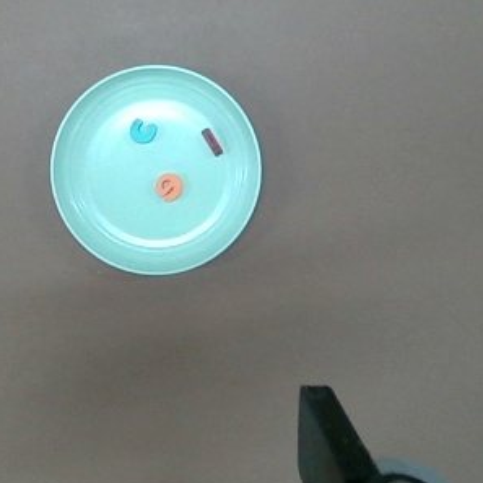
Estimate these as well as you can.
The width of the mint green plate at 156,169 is 0.197m.
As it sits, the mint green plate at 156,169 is 0.019m tall.
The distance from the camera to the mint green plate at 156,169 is 0.609m.
